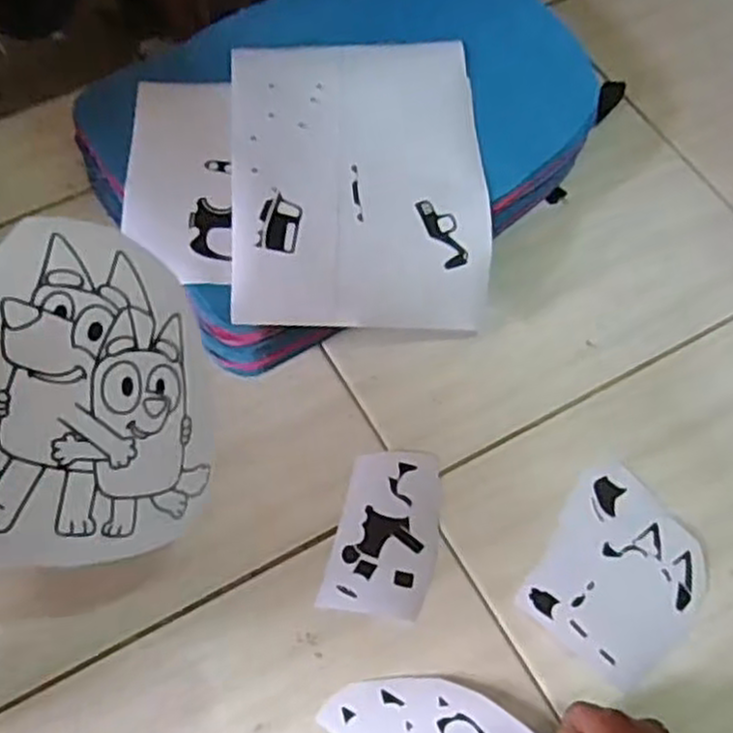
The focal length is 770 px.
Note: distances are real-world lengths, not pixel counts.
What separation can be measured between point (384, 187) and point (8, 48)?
14.48 inches

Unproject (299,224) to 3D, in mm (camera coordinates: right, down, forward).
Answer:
(-54, -113, 628)

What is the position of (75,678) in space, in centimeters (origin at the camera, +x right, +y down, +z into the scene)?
(-20.1, 21.6, 51.0)

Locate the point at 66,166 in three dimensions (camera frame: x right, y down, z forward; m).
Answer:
(-0.291, -0.192, 0.750)

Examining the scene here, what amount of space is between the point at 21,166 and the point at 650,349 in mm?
597

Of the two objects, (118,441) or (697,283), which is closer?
(118,441)

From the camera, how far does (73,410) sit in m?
0.345

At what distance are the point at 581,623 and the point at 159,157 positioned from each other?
1.639 ft

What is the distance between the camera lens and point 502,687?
0.524 metres

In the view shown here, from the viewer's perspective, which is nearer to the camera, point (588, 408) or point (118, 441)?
point (118, 441)

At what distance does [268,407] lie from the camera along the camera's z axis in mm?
618

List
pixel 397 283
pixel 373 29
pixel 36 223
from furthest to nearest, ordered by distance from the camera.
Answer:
pixel 373 29 → pixel 397 283 → pixel 36 223

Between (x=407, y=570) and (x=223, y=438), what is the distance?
17.4cm

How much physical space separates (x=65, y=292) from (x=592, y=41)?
0.694 metres

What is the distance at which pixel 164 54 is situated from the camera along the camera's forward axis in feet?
2.366

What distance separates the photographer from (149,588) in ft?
1.780

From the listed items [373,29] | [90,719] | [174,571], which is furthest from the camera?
[373,29]

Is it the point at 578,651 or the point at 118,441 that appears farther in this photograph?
the point at 578,651

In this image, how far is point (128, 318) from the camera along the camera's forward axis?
364mm

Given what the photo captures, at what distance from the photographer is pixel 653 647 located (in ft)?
1.768

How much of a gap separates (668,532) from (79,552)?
431 mm

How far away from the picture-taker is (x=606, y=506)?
592 millimetres

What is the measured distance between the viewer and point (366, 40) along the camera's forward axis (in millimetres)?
748
